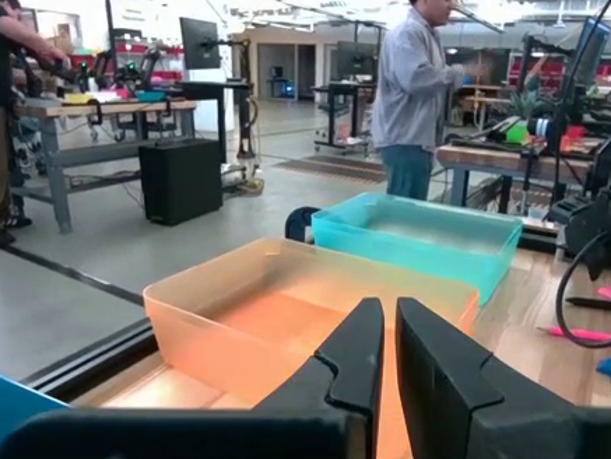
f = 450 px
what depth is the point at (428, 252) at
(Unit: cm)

approx. 52.5 cm

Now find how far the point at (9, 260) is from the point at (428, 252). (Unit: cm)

approx. 294.8 cm

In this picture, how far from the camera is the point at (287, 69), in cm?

approx. 508.5 cm

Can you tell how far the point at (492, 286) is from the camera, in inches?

approx. 20.8 in

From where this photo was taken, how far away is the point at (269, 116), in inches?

approx. 210.5 in

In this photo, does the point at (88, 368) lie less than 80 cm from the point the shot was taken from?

yes

